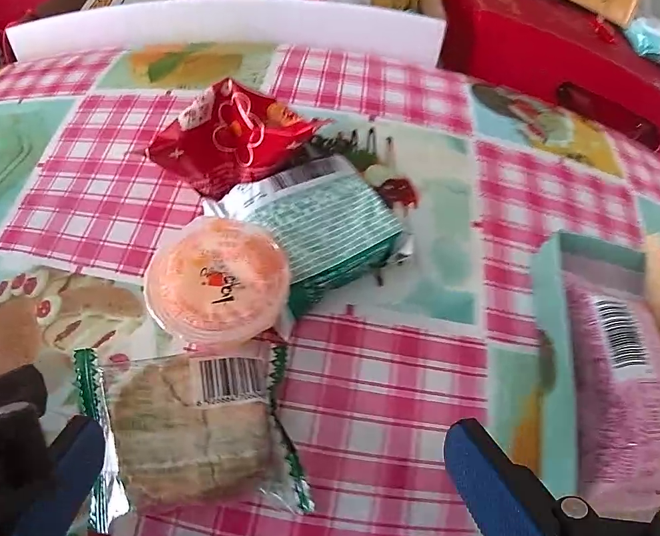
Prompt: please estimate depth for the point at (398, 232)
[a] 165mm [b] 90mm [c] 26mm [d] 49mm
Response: a

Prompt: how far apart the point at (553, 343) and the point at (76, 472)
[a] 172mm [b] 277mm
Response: a

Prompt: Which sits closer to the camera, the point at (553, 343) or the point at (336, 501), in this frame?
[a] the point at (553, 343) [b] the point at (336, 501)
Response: b

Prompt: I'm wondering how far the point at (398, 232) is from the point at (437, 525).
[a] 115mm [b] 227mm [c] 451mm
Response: a

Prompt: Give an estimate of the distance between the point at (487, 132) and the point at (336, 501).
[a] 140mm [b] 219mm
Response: b

